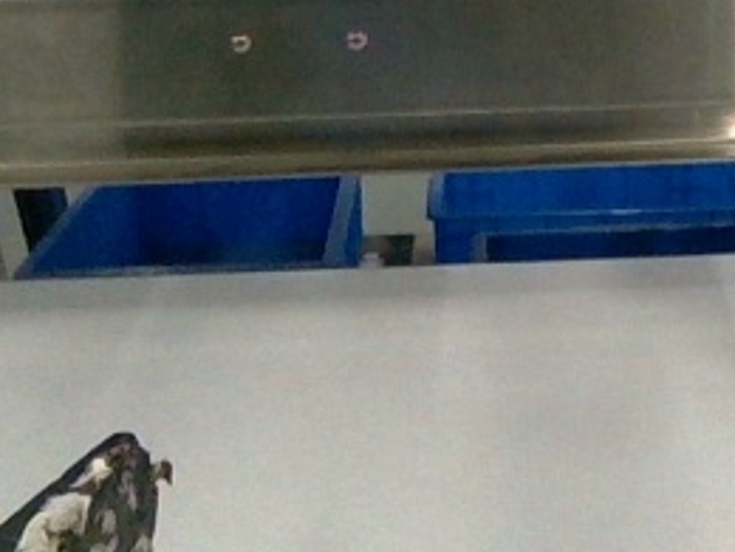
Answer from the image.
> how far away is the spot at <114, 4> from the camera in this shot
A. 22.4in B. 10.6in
A. 22.4in
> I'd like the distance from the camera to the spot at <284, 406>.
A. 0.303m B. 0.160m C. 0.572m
C. 0.572m
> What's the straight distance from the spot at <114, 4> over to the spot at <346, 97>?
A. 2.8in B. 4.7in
B. 4.7in
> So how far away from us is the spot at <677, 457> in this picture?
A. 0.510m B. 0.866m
A. 0.510m
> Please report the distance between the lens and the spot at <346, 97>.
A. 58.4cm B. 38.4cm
A. 58.4cm
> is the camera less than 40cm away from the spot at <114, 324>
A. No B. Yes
A. No
